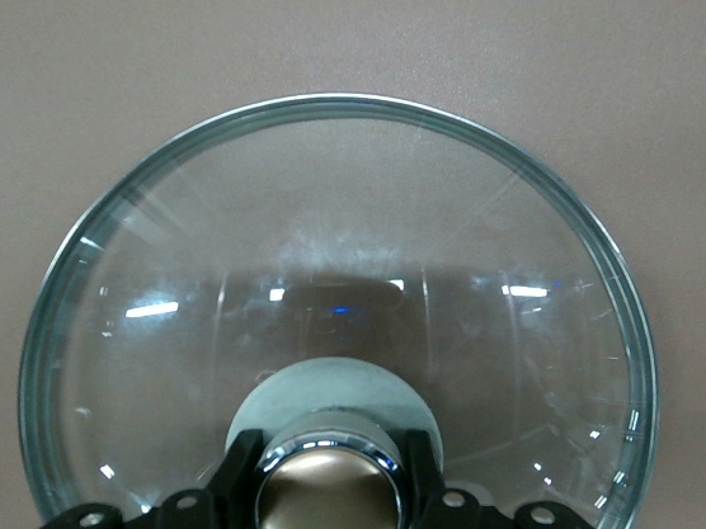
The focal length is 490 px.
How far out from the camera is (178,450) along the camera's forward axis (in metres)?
0.20

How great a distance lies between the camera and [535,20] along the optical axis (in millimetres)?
176

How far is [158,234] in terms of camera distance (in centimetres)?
18.7

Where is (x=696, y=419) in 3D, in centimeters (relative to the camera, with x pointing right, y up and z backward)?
(13.5, -6.1, -18.8)

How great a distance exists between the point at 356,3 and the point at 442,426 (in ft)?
0.53

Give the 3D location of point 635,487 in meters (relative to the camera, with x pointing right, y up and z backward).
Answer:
(0.108, -0.086, -0.184)

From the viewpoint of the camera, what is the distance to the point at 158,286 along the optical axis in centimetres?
19.0

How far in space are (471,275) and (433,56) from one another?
8.2 centimetres

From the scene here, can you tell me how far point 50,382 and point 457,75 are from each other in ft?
0.63

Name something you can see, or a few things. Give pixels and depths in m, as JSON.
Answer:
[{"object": "knob", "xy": [328, 502], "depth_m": 0.128}, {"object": "lid", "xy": [334, 241], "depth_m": 0.186}]

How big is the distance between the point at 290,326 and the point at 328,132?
0.07 m

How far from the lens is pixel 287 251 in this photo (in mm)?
187

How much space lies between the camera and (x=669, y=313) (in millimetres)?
184

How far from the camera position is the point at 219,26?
180 millimetres

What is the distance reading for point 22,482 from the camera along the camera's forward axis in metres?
0.20
